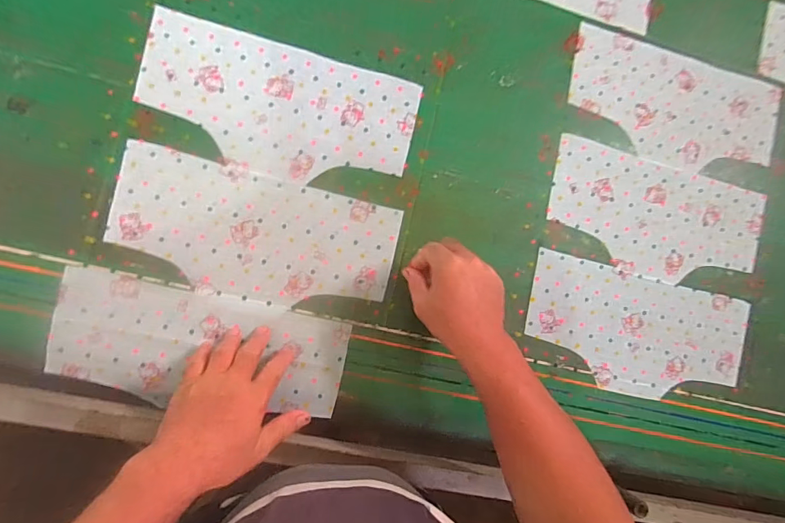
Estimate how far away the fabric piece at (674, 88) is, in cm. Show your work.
Edge pixels: (570, 77), (773, 145)
True size ≈ 30.4 cm
Size in the image = sqrt((773 - 570)^2 + (145 - 77)^2) = 214 px
Focal length ≈ 440 px
Distance = focal length * true size / size in the image = 440 * 30.4 / 214 = 62.5 cm
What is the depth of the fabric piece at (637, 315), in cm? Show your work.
Edge pixels: (528, 307), (741, 362)
True size ≈ 29.9 cm
Size in the image = sqrt((741 - 528)^2 + (362 - 307)^2) = 220 px
Distance = focal length * true size / size in the image = 440 * 29.9 / 220 = 59.8 cm
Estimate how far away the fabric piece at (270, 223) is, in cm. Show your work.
Edge pixels: (112, 197), (391, 271)
True size ≈ 34.6 cm
Size in the image = sqrt((391 - 112)^2 + (271 - 197)^2) = 289 px
Distance = focal length * true size / size in the image = 440 * 34.6 / 289 = 52.7 cm
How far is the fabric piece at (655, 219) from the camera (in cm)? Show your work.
Edge pixels: (551, 188), (757, 253)
True size ≈ 30.2 cm
Size in the image = sqrt((757 - 551)^2 + (253 - 188)^2) = 216 px
Distance = focal length * true size / size in the image = 440 * 30.2 / 216 = 61.5 cm
